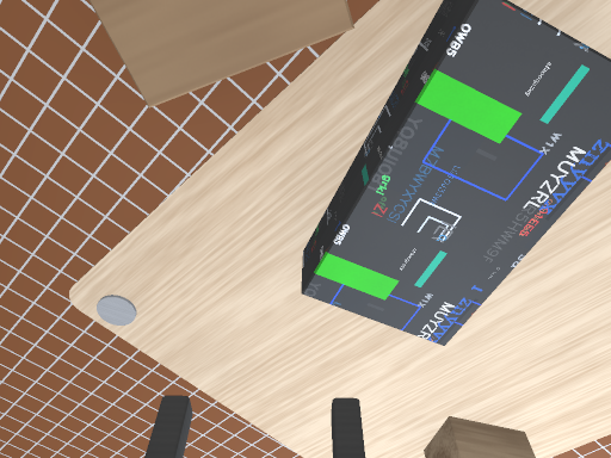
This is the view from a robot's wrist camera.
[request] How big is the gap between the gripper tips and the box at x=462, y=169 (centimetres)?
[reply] 10.4 centimetres.
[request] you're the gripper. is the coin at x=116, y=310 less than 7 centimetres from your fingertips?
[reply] No.
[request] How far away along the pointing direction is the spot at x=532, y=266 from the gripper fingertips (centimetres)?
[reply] 10.1 centimetres.
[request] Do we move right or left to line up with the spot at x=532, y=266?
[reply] Right.
